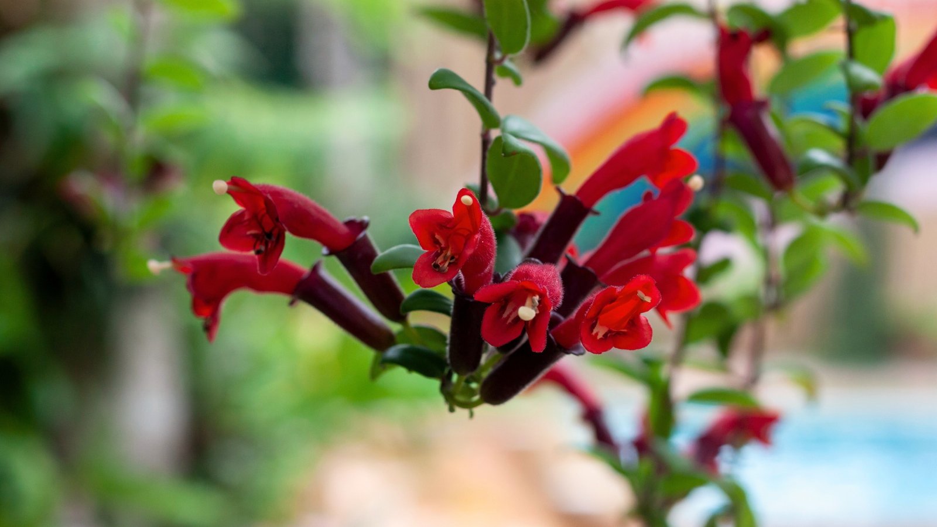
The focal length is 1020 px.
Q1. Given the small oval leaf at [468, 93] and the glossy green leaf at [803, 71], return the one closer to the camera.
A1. The small oval leaf is closest.

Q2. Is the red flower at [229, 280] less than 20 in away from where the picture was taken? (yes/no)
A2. yes

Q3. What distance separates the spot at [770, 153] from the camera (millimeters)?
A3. It's roughly 235 mm from the lens.

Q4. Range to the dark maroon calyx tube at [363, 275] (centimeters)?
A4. I'd estimate 19.1 cm.

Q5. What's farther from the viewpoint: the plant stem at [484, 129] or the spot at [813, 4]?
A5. That would be the spot at [813, 4].

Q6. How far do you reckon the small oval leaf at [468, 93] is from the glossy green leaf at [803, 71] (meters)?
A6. About 0.101 m, straight-line.

